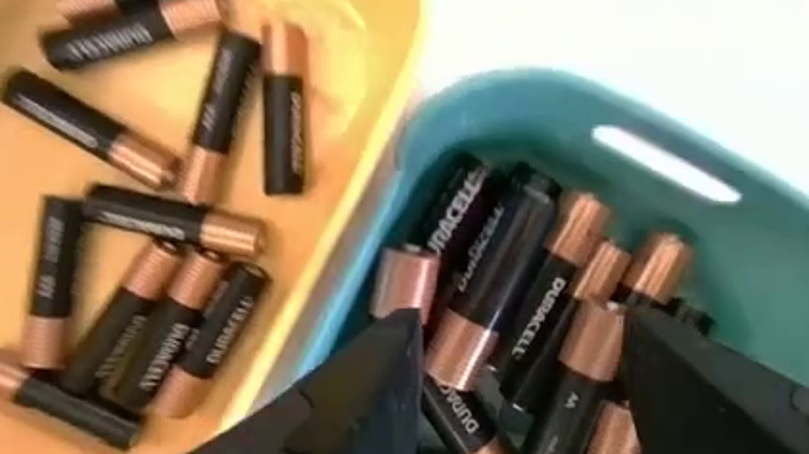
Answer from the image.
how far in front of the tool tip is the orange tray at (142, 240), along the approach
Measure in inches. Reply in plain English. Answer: The orange tray at (142, 240): 2.0 in.
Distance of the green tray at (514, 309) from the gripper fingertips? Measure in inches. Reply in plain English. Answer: The fingertips are 1.6 in from the green tray at (514, 309).
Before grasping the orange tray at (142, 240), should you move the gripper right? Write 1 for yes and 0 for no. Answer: 0
